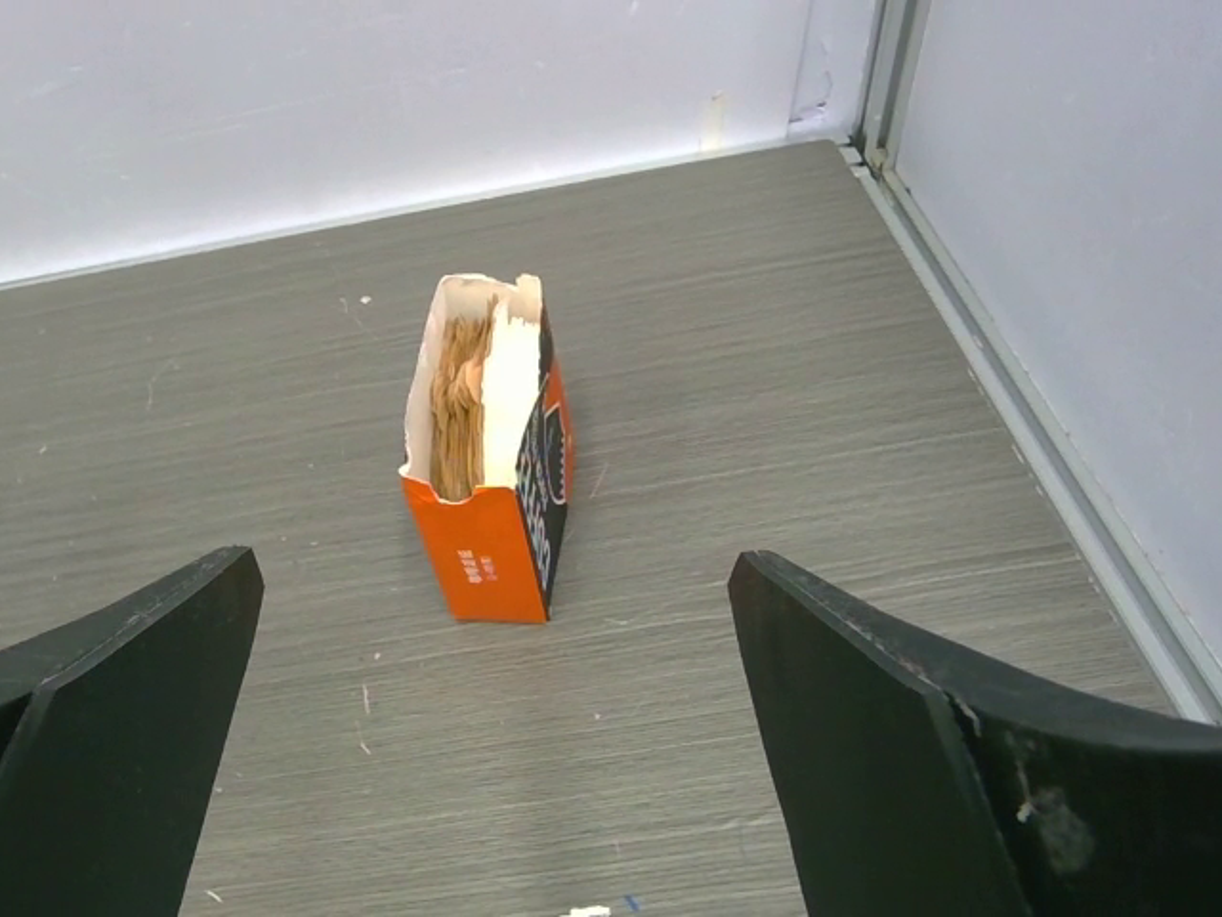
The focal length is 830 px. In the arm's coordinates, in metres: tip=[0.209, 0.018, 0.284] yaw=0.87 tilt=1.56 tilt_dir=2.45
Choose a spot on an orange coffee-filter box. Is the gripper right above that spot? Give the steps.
Orange coffee-filter box: at (489, 447)
Spot straight below the gripper: (608, 904)
Error right in the picture: about -0.030 m
Error up in the picture: about 0.162 m
Picture right, in the arm's axes = (cos(yaw), sin(yaw)) = (cos(0.87), sin(0.87)) = (0.645, 0.764)
Picture up, in the arm's axes = (-sin(yaw), cos(yaw)) = (-0.764, 0.645)
Move = error right * picture right + error up * picture up = -0.030 * (0.645, 0.764) + 0.162 * (-0.764, 0.645) = (-0.143, 0.082) m
Goal = tip + move = (0.209, 0.018) + (-0.143, 0.082) = (0.066, 0.100) m
Length of the move = sqrt((-0.143)^2 + 0.082^2) = 0.165 m
Lined up (within 0.02 m)? 0.165 >= 0.02, so no
